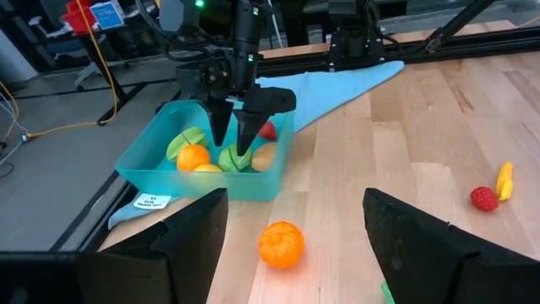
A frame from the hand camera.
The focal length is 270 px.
Move the jaws to point at the orange at pixel <282, 245>: how far each way in millimetres? Roughly is fine. Write numbers in words.
left: zero millimetres and down: one hundred thirty-three millimetres
My fingers vs the box at pixel <165, 181>: how far apart, left to right in millimetres? Roughly is fine. Write numbers in words.
left: one hundred sixty-six millimetres
What advance is still needed to bring the fingertips level with the orange at pixel <282, 245> in millimetres? Roughly is fine. Write numbers in words.
one hundred forty-one millimetres
What is the projected distance from the fingertips to the box at pixel <165, 181> along the approach direction in millimetres? Roughly is fine. Write numbers in words.
two hundred sixty-two millimetres
